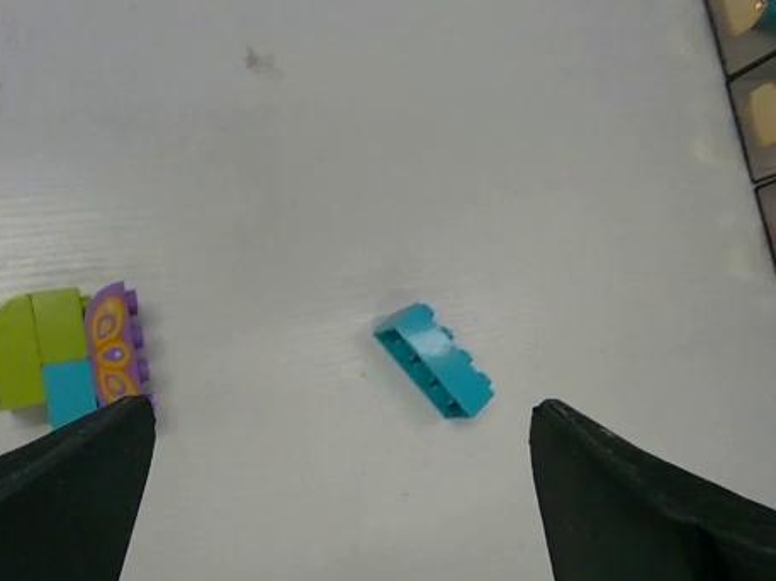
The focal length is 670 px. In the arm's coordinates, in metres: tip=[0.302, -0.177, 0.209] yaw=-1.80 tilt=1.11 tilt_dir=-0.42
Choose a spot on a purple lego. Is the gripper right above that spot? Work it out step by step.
Purple lego: pixel (114, 333)
Going straight down, the gripper lands at: (213, 439)
Offset right in the picture ≈ -0.049 m
Offset up in the picture ≈ 0.043 m
Picture right, in the arm's axes = (cos(yaw), sin(yaw)) = (cos(-1.80), sin(-1.80)) = (-0.227, -0.974)
Picture up, in the arm's axes = (-sin(yaw), cos(yaw)) = (0.974, -0.227)
Move = offset right × picture right + offset up × picture up = -0.049 × (-0.227, -0.974) + 0.043 × (0.974, -0.227) = (0.053, 0.038) m
Goal = tip + move = (0.302, -0.177) + (0.053, 0.038) = (0.355, -0.139) m
Length of the move = √(0.053² + 0.038²) = 0.065 m
Lined up (within 0.02 m)? 0.065 ≥ 0.02, so no
